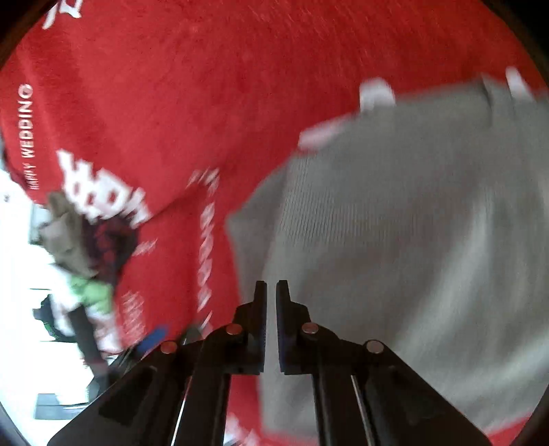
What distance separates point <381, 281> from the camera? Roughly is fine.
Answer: 12 centimeters.
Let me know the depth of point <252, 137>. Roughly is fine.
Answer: 23 centimeters.
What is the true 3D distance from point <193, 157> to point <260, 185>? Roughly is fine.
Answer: 9 centimeters.
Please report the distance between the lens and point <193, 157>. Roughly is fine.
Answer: 23 centimeters.
